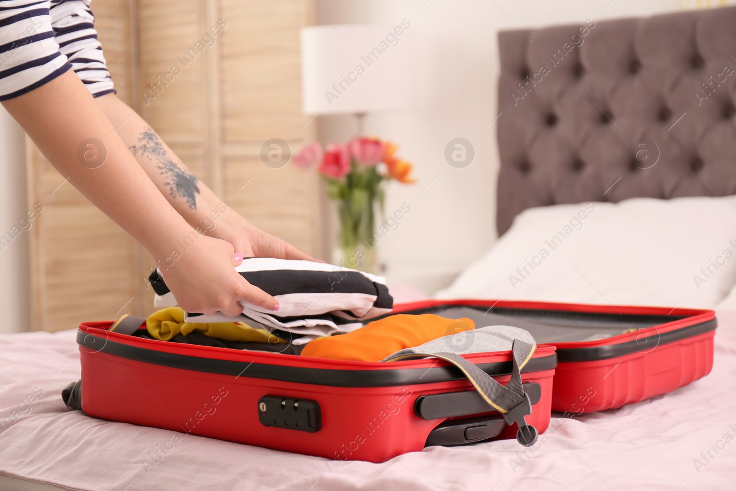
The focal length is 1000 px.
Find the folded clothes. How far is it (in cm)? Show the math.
Pixel: (301, 297)
Edges: (153, 288), (392, 299)
Apparent span = √((392 - 153)² + (299 - 288)²) = 239 px
Actual span ≈ 28.0 cm
Depth = focal length × actual span / apparent span = 1000 × 28.0 / 239 = 117.2 cm
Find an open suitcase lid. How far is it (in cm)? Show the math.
Pixel: (580, 324)
Edges: (394, 310), (715, 328)
Apparent span = √((715 - 394)² + (328 - 310)²) = 322 px
Actual span ≈ 42.9 cm
Depth = focal length × actual span / apparent span = 1000 × 42.9 / 322 = 133.2 cm
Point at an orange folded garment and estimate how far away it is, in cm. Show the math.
Pixel: (386, 337)
Edges: (301, 355), (474, 322)
Apparent span = √((474 - 301)² + (355 - 322)²) = 176 px
Actual span ≈ 18.4 cm
Depth = focal length × actual span / apparent span = 1000 × 18.4 / 176 = 104.5 cm
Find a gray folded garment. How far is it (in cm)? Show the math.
Pixel: (473, 342)
Edges: (383, 359), (531, 334)
Apparent span = √((531 - 383)² + (359 - 334)²) = 150 px
Actual span ≈ 16.0 cm
Depth = focal length × actual span / apparent span = 1000 × 16.0 / 150 = 106.7 cm
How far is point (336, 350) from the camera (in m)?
1.016
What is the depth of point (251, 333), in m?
1.191
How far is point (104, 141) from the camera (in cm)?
105.1
